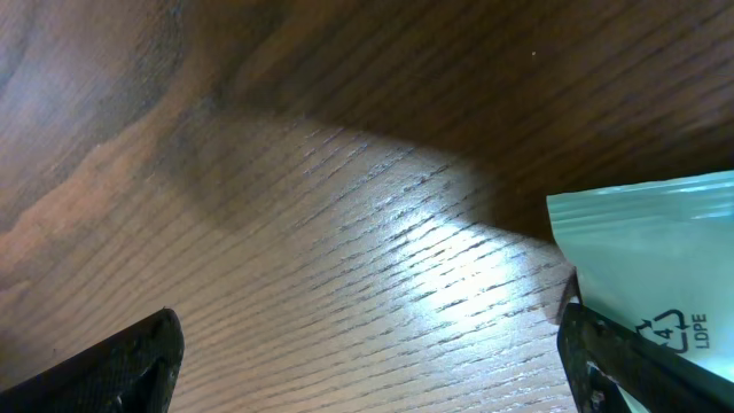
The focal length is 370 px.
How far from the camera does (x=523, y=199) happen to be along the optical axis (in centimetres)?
8.8

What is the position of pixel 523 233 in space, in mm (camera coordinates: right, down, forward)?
(39, 7, 91)

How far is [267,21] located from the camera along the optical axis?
8.6 centimetres

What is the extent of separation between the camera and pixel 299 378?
0.450 feet

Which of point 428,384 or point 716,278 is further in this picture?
point 428,384

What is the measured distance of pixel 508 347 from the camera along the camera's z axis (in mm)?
107

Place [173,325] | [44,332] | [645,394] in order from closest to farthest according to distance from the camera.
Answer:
[645,394] < [173,325] < [44,332]

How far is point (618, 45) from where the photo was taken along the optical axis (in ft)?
0.23

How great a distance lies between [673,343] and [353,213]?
78mm

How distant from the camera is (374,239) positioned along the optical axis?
0.338 feet

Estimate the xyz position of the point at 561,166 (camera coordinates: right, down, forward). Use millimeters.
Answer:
(44, -8, 83)

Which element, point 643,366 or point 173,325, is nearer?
point 643,366

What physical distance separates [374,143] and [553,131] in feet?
0.13

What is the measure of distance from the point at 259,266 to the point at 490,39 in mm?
90

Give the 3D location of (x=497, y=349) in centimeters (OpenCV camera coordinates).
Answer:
(3.9, 4.2, 10.8)

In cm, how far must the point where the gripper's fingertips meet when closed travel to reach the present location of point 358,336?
2.7

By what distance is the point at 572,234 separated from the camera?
0.08 m

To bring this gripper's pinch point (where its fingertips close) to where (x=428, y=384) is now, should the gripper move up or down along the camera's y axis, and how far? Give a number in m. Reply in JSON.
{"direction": "down", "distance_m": 0.024}

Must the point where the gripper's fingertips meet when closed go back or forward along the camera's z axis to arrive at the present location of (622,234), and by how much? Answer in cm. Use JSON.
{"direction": "back", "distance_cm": 1.8}

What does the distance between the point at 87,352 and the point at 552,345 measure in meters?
0.11

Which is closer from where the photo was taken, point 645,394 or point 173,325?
point 645,394

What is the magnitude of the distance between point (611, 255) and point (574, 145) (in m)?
0.03

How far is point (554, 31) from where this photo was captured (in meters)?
0.07

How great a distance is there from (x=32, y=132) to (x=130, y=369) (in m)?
0.09

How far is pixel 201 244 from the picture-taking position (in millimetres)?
121

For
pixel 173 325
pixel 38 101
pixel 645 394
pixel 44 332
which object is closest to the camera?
pixel 645 394

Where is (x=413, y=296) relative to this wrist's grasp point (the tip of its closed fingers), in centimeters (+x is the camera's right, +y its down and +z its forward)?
(1.5, -0.8, 1.3)
